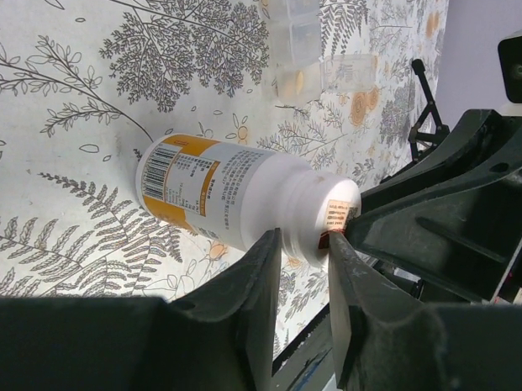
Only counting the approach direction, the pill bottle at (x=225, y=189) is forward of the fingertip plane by 1.7 cm.
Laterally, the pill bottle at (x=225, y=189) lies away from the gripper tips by 3.2 cm left.
